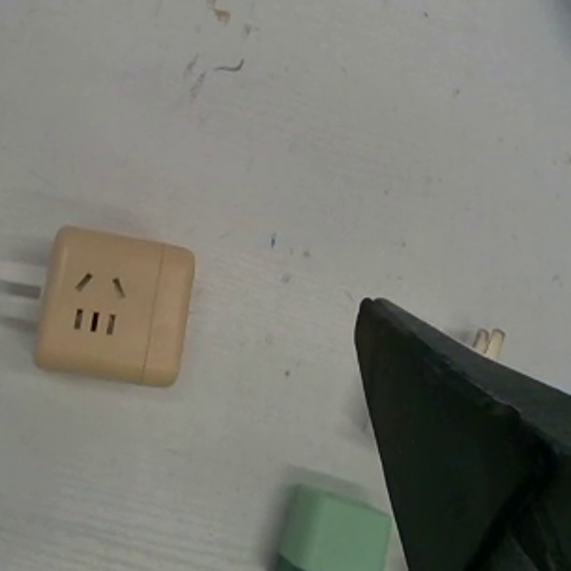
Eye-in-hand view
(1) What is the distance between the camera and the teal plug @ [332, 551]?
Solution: approximately 31.2 centimetres
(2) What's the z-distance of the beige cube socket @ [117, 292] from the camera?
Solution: approximately 28.3 centimetres
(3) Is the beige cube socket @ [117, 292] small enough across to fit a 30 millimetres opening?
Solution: no
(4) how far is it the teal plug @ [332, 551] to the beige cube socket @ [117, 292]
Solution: approximately 14.9 centimetres
